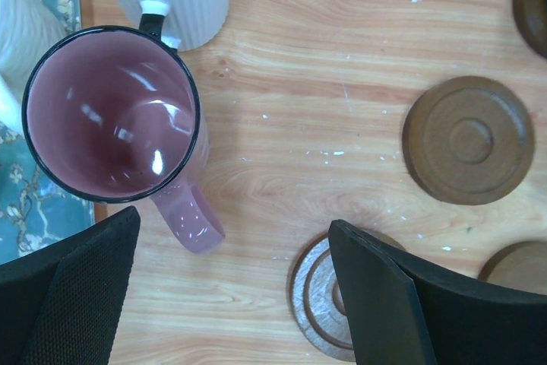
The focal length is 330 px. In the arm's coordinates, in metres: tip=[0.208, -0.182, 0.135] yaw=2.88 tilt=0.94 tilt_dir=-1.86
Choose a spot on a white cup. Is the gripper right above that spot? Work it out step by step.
White cup: at (12, 36)
Going straight down, the gripper lands at: (228, 217)
Gap right in the image ≈ -0.135 m
Gap up in the image ≈ 0.111 m
Image right, in the arm's axes = (cos(yaw), sin(yaw)) = (cos(2.88), sin(2.88)) = (-0.966, 0.259)
Image up, in the arm's axes = (-sin(yaw), cos(yaw)) = (-0.259, -0.966)
Move = gap right × image right + gap up × image up = -0.135 × (-0.966, 0.259) + 0.111 × (-0.259, -0.966) = (0.102, -0.142) m
New position = tip + move = (0.208, -0.182) + (0.102, -0.142) = (0.310, -0.324) m
Length of the move = √(0.102² + (-0.142)²) = 0.175 m
Lined up (within 0.02 m)? 0.175 ≥ 0.02, so no
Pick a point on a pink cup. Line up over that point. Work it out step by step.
Pink cup: at (115, 132)
Going straight down, the gripper lands at: (228, 217)
Gap right in the image ≈ -0.086 m
Gap up in the image ≈ 0.063 m
Image right, in the arm's axes = (cos(yaw), sin(yaw)) = (cos(2.88), sin(2.88)) = (-0.966, 0.259)
Image up, in the arm's axes = (-sin(yaw), cos(yaw)) = (-0.259, -0.966)
Move = gap right × image right + gap up × image up = -0.086 × (-0.966, 0.259) + 0.063 × (-0.259, -0.966) = (0.067, -0.083) m
New position = tip + move = (0.208, -0.182) + (0.067, -0.083) = (0.275, -0.265) m
Length of the move = √(0.067² + (-0.083)²) = 0.107 m
Already lined up (within 0.02 m)? 0.107 ≥ 0.02, so no
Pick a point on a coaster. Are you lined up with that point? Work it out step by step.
Coaster: at (469, 137)
Going straight down, the gripper lands at: (228, 217)
Gap right in the image ≈ 0.204 m
Gap up in the image ≈ 0.072 m
Image right, in the arm's axes = (cos(yaw), sin(yaw)) = (cos(2.88), sin(2.88)) = (-0.966, 0.259)
Image up, in the arm's axes = (-sin(yaw), cos(yaw)) = (-0.259, -0.966)
Move = gap right × image right + gap up × image up = 0.204 × (-0.966, 0.259) + 0.072 × (-0.259, -0.966) = (-0.216, -0.017) m
New position = tip + move = (0.208, -0.182) + (-0.216, -0.017) = (-0.008, -0.199) m
Length of the move = √((-0.216)² + (-0.017)²) = 0.217 m
Lined up (within 0.02 m)? 0.217 ≥ 0.02, so no
